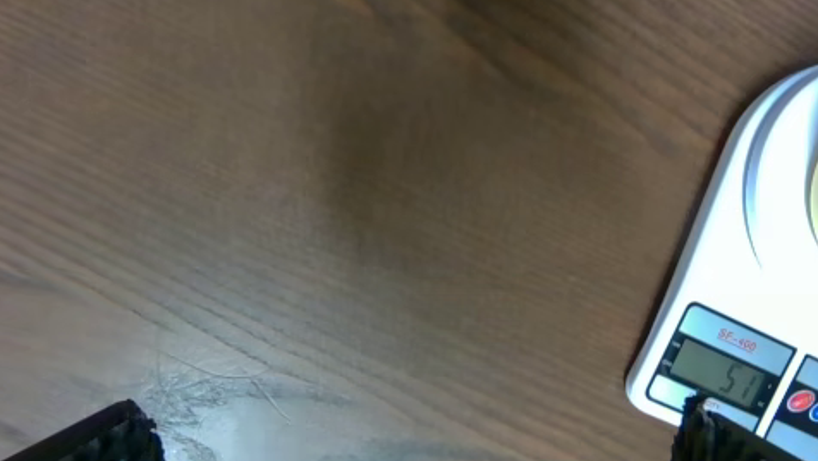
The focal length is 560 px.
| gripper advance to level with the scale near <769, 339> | 16 centimeters. |
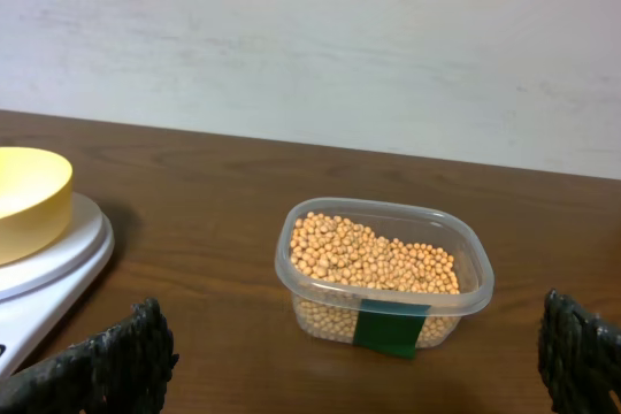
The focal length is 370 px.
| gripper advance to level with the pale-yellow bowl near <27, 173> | 22 centimeters. |
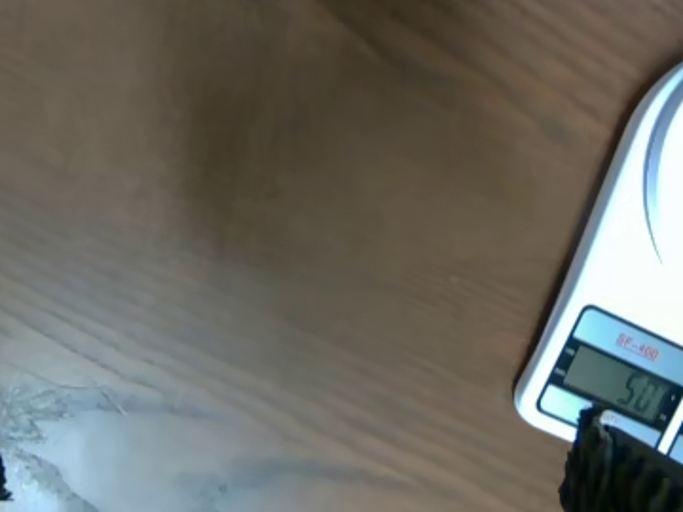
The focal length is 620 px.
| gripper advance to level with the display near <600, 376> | 16 centimeters. |
